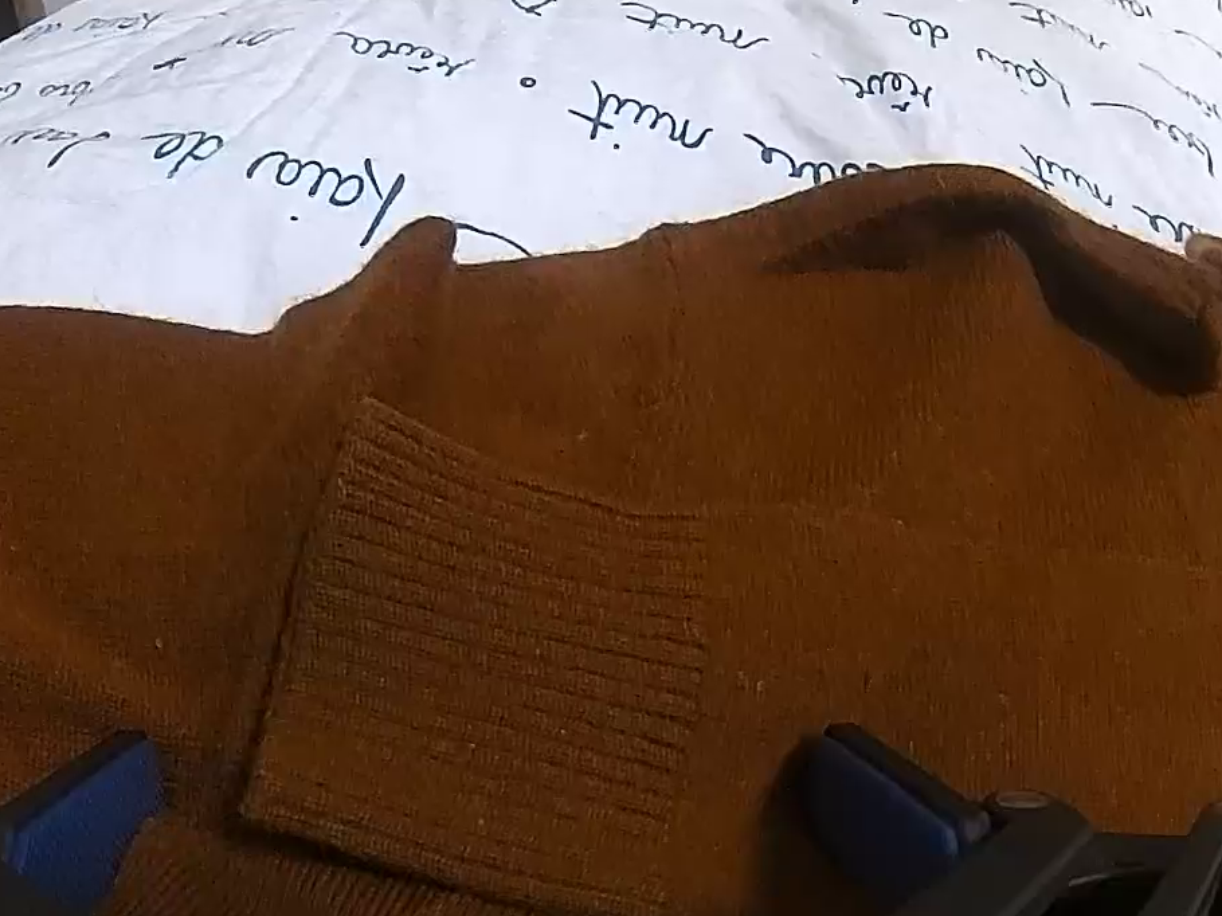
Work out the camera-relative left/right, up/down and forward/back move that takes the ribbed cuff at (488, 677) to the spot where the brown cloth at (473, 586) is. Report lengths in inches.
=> 0.1 inches to the left; 0.5 inches up; 0.3 inches forward
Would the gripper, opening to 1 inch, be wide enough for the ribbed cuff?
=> No
